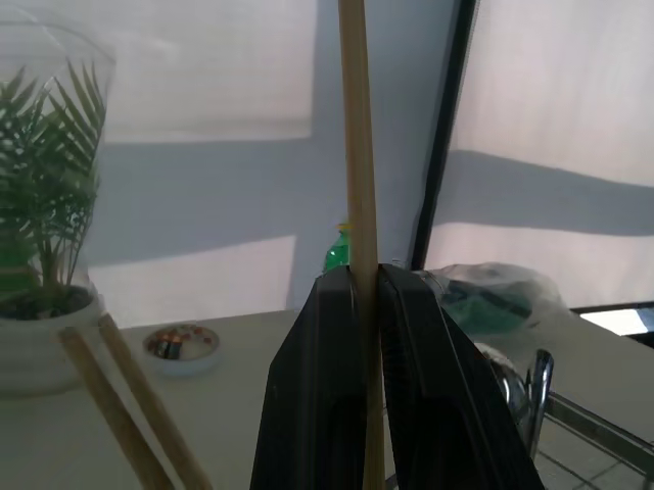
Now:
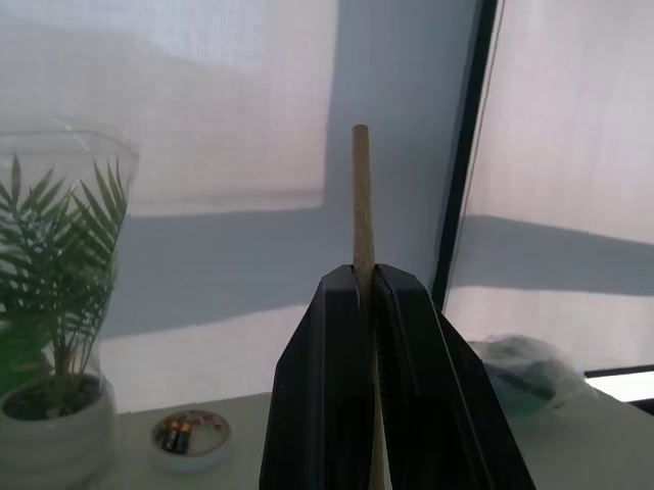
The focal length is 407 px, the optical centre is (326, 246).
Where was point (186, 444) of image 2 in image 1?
[177, 352]
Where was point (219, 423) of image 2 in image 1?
[209, 336]
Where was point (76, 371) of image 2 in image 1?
[64, 279]
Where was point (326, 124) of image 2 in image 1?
[311, 49]
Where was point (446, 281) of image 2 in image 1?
[431, 217]
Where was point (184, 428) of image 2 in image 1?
[175, 339]
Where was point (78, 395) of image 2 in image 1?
[67, 302]
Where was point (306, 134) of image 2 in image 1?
[290, 59]
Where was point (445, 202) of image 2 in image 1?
[432, 137]
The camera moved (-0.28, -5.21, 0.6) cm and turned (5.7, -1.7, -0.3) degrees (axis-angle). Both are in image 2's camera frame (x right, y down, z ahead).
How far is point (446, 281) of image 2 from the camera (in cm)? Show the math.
Match in image 1: (431, 217)
Lens distortion: small
With the camera's turn undone = (431, 217) rotated by (-5.7, 1.7, 0.3) degrees = (444, 258)
Shift in y = 258 - 281 = -23 px
Pixels from centre = 258 - 246 = 12 px
Depth = (focal length * move down - pixels from centre * move ahead) / shift = (407 * (-5.21) - 12 * 0.6) / (-23) = (-2120.47 - 7.2) / (-23) = -2127.67 / (-23) = 92.5 cm
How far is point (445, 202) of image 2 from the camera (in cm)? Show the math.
Match in image 1: (432, 137)
Lens distortion: small
With the camera's turn undone = (432, 137) rotated by (-5.7, 1.7, 0.3) degrees = (443, 179)
Shift in y = 179 - 202 = -23 px
Pixels from centre = 179 - 246 = -67 px
Depth = (focal length * move down - pixels from centre * move ahead) / shift = (407 * (-5.21) - (-67) * 0.6) / (-23) = (-2120.47 - (-40.2)) / (-23) = -2080.27 / (-23) = 90.4 cm
